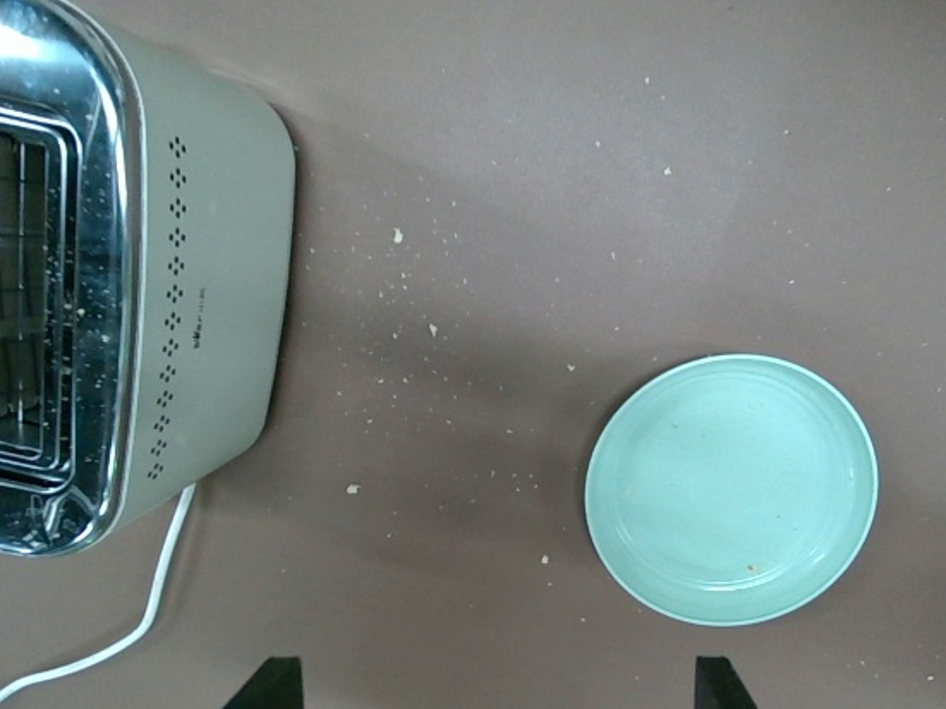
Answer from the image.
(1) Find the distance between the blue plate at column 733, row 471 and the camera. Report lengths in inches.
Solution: About 18.4 inches.
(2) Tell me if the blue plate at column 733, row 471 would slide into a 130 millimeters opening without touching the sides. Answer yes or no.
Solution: no
